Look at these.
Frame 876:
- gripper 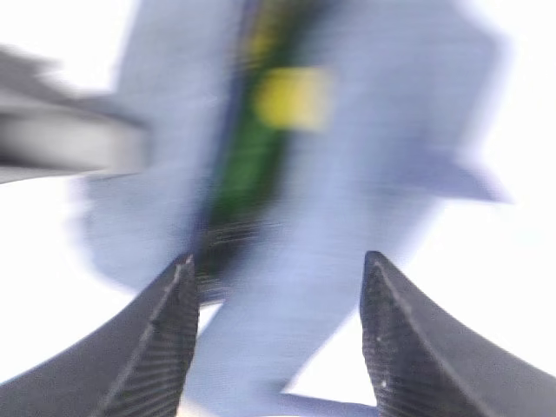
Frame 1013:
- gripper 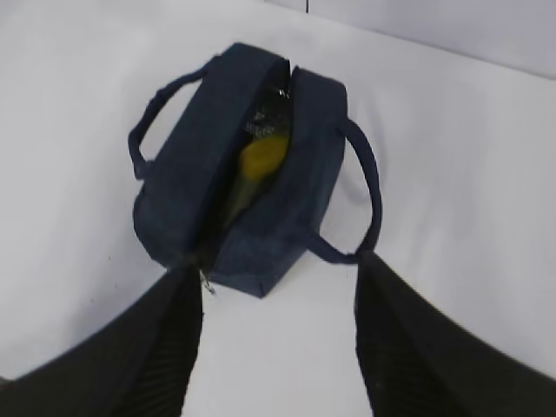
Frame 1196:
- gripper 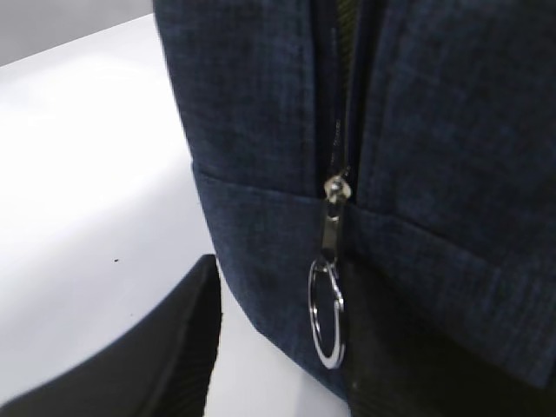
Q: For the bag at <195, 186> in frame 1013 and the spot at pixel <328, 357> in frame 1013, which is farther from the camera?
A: The spot at pixel <328, 357> in frame 1013
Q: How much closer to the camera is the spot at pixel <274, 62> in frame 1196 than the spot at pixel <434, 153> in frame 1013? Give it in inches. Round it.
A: 18in
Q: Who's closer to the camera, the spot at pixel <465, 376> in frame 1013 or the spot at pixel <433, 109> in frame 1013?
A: The spot at pixel <465, 376> in frame 1013
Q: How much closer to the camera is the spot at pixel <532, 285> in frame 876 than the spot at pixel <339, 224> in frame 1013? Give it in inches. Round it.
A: 11in
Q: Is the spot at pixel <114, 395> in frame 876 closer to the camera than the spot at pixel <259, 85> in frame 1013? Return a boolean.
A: True
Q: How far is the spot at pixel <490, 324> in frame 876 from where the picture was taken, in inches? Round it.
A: Approx. 10in
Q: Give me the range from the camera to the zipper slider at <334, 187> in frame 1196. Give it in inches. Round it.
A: Approx. 4in
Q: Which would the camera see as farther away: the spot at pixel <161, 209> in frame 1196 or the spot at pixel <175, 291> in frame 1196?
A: The spot at pixel <161, 209> in frame 1196
